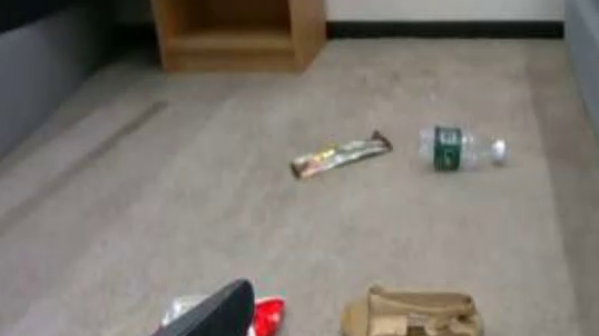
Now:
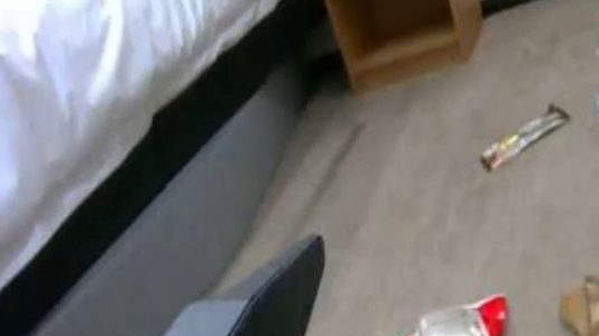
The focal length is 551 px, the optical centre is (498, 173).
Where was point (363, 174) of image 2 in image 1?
[151, 151]
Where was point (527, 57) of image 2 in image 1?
[362, 85]
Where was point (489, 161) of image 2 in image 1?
[299, 169]
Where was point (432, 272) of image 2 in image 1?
[207, 264]
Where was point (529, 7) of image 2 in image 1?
[375, 42]
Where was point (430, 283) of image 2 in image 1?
[202, 275]
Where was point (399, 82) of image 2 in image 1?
[218, 74]
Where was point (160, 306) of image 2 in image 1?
out of view
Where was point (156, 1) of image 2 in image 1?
out of view
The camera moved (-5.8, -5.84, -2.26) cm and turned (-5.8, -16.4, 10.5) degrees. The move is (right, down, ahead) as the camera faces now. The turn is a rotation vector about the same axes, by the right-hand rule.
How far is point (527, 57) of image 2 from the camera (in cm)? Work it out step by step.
Match in image 1: (362, 85)
Lens distortion: small, but non-square pixels can throw off triangulation
Depth ≈ 156.6 cm
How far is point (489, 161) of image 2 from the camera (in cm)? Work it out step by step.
Match in image 1: (299, 169)
Lens distortion: small
With the camera's turn undone = (299, 169) rotated by (5.8, 16.4, -10.5) degrees = (461, 135)
Shift in x = 461 − 489 = -28 px
Pixels from centre = 461 − 498 = -37 px
Depth = (focal length × move right − pixels from centre × move ahead) / shift = (551 × (-5.8) − (-37) × (-2.26)) / (-28) = (-3195.8 − 83.62) / (-28) = -3279.42 / (-28) = 117.1 cm
